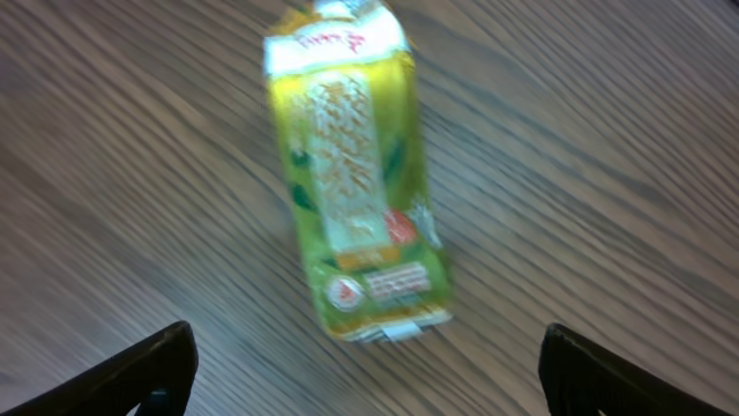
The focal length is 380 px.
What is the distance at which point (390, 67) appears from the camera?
0.147 metres

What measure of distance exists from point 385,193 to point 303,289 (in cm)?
7.6

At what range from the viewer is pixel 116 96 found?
0.601ft

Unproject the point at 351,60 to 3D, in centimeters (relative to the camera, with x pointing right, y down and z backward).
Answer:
(-0.6, -5.7, -14.7)

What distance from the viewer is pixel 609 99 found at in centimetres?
18.6

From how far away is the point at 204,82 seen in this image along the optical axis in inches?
7.21

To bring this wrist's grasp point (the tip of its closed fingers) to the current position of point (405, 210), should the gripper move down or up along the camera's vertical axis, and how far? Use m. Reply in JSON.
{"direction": "up", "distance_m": 0.033}

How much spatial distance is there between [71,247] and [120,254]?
0.025 metres

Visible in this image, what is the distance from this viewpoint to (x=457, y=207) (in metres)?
0.188

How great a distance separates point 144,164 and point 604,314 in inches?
9.68

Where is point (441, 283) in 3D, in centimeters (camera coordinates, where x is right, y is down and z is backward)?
(3.0, 3.1, -15.0)

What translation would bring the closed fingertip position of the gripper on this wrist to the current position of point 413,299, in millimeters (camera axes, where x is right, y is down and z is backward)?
(19, 2, -53)

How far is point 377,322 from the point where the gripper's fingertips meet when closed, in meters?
0.056

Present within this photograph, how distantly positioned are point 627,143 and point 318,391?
0.202m

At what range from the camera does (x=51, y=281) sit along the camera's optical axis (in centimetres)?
18.9

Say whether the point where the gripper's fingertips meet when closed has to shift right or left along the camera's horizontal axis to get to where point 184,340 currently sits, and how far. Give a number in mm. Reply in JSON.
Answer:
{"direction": "left", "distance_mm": 44}

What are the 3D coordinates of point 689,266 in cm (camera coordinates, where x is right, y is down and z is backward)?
(16.7, 3.1, -19.1)

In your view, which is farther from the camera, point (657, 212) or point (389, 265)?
point (657, 212)

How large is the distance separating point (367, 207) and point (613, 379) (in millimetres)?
95

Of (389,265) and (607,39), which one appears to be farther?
(607,39)

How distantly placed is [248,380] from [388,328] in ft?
0.300

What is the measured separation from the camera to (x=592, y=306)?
0.192 meters

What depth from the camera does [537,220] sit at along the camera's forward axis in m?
0.189

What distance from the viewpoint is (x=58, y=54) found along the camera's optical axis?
0.596ft

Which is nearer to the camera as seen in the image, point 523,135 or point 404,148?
point 404,148
